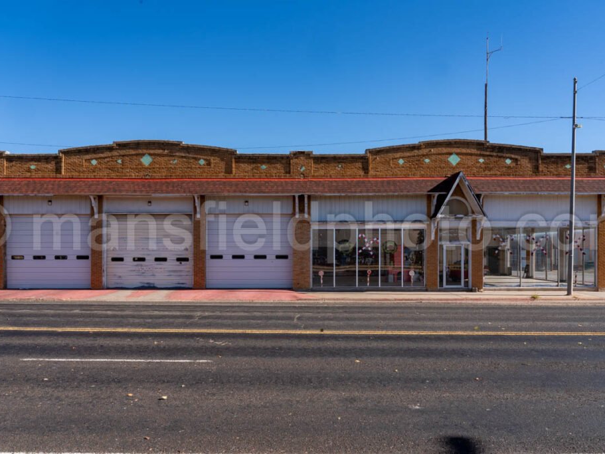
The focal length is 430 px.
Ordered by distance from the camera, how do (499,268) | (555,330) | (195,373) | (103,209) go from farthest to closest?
1. (499,268)
2. (103,209)
3. (555,330)
4. (195,373)

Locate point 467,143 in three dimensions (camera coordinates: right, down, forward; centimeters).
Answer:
(830, -422, 2152)

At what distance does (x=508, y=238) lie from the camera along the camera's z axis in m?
22.6

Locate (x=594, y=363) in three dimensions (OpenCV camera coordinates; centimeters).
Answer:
(543, 255, 796)

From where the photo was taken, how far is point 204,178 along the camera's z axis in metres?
21.7

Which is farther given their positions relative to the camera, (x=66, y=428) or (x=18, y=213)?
(x=18, y=213)

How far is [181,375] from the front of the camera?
23.3 feet

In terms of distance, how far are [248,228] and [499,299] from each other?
11874 millimetres

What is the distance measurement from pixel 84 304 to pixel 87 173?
7891mm

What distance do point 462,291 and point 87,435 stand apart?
61.7 feet

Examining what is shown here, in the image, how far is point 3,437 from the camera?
4832 millimetres

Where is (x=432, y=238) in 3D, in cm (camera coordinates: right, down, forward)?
(631, 55, 2070)

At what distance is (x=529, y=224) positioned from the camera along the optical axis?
21168 millimetres

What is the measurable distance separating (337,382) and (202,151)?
17.1 metres

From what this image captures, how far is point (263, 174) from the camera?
71.2ft

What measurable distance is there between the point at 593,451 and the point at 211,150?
19717 millimetres

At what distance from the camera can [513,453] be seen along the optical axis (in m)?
4.52

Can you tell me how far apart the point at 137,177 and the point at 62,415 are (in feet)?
58.1

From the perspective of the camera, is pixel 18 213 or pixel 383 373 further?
pixel 18 213

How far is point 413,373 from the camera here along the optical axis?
7.29 metres

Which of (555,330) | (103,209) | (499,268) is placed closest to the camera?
(555,330)

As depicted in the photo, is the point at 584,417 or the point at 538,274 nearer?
the point at 584,417

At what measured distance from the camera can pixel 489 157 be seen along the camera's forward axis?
850 inches
